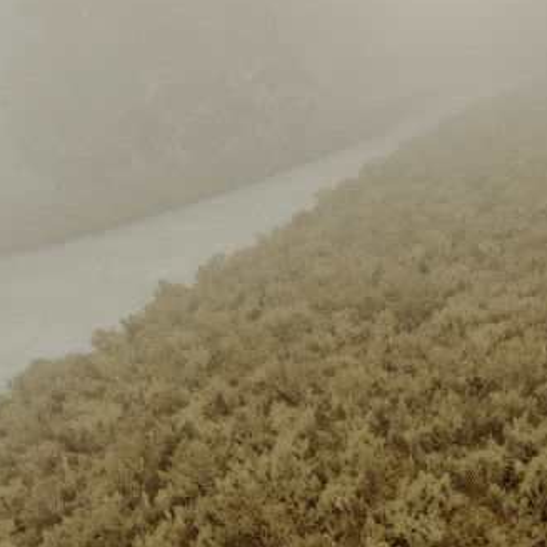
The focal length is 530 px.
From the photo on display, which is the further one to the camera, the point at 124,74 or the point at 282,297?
the point at 124,74

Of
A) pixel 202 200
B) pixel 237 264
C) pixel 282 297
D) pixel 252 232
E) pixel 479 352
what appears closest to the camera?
pixel 479 352

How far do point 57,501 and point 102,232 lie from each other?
2264 cm

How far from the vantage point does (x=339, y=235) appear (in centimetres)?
1410

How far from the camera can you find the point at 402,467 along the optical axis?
18.3 ft

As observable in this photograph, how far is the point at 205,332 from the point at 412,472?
5.98 meters

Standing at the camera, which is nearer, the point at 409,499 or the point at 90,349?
the point at 409,499

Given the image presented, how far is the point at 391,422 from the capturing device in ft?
19.8

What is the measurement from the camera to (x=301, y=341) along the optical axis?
29.9ft

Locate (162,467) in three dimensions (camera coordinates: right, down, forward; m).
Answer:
(-1.48, 2.62, 6.90)

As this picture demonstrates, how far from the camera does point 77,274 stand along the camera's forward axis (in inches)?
831

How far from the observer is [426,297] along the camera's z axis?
8.89 metres

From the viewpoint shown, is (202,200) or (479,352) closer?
(479,352)

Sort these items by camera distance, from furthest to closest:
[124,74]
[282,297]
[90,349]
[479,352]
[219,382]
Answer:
[124,74] > [90,349] > [282,297] > [219,382] > [479,352]

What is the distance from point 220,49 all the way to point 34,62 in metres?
13.2

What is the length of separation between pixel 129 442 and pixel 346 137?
31947 millimetres

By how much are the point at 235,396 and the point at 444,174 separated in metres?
12.5
